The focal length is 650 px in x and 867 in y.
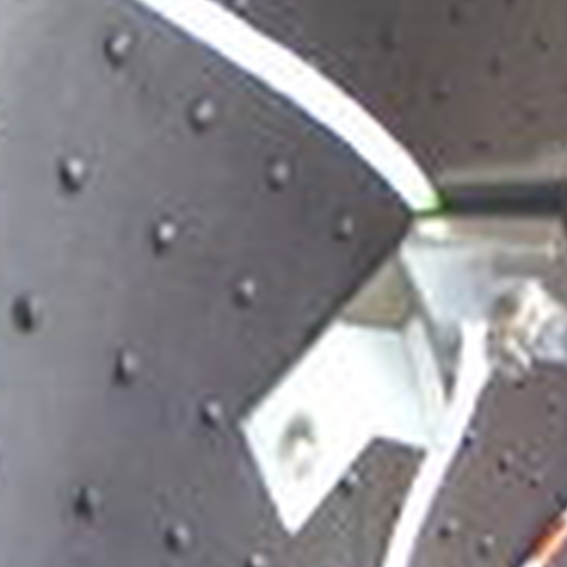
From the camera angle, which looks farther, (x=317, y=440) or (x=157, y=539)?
(x=317, y=440)

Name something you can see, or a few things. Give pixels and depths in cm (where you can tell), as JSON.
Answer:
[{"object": "fixture", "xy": [366, 403], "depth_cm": 18.2}, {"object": "cable", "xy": [218, 33]}]

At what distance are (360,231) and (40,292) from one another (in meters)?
0.092

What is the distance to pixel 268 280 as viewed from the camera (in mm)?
167

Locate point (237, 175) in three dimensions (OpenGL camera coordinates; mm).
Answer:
(-12, 20, -161)

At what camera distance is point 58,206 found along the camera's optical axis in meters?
0.135

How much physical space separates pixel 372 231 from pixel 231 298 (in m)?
0.050

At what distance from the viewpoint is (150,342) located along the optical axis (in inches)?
5.83

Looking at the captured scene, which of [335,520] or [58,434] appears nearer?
[58,434]

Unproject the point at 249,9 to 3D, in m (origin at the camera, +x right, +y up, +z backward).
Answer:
(-0.009, 0.053, -0.162)

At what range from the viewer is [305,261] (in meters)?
0.174

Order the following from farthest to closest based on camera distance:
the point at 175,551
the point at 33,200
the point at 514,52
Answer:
the point at 514,52 > the point at 175,551 > the point at 33,200

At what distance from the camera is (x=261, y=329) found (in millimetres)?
166

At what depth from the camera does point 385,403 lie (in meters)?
0.176

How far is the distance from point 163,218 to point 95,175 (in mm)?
18

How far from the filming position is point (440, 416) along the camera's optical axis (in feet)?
0.544

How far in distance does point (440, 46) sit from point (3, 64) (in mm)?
139

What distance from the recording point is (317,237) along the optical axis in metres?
0.176
